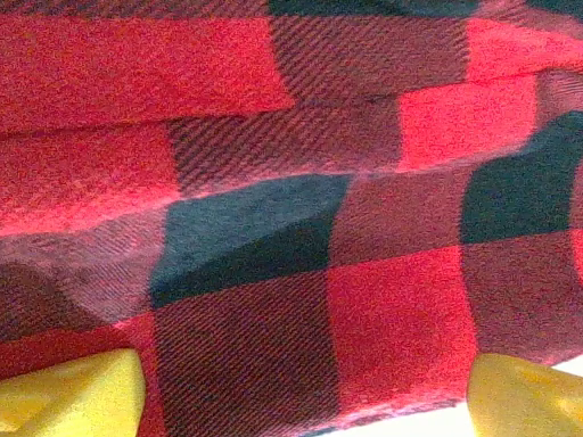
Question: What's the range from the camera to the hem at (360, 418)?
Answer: 4.1 inches

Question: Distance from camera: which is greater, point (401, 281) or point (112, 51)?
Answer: Point (401, 281)

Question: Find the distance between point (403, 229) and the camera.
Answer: 4.2 inches

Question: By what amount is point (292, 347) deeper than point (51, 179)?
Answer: 1.1 inches

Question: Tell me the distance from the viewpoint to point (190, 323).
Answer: 3.7 inches

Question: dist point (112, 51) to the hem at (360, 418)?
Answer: 3.7 inches

